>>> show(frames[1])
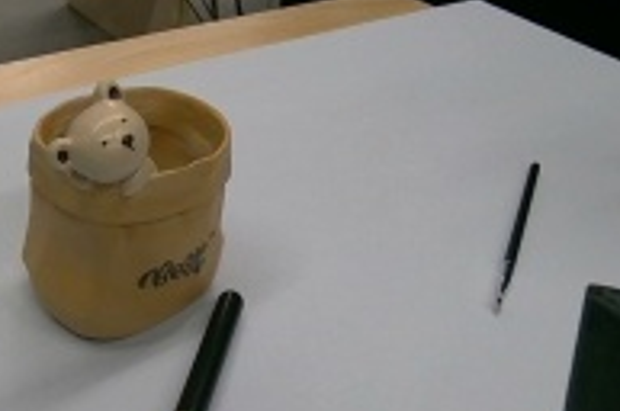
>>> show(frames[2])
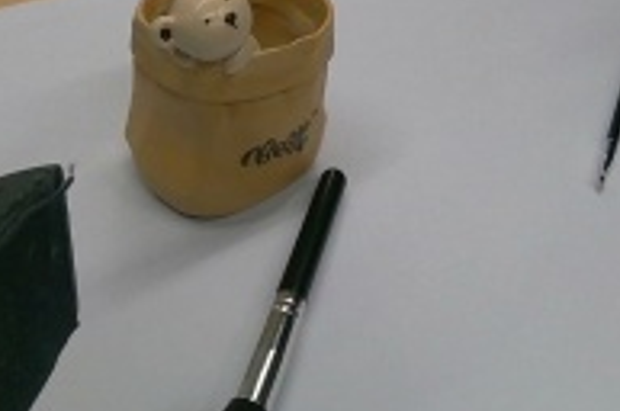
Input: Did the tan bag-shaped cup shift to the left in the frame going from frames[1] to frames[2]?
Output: no
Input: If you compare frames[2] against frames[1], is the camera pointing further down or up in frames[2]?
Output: down
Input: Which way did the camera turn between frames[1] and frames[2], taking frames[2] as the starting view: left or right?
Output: right
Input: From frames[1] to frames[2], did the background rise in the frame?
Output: yes
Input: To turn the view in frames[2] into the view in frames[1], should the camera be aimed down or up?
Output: up
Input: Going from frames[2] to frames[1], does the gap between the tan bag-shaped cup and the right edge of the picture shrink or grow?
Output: grow
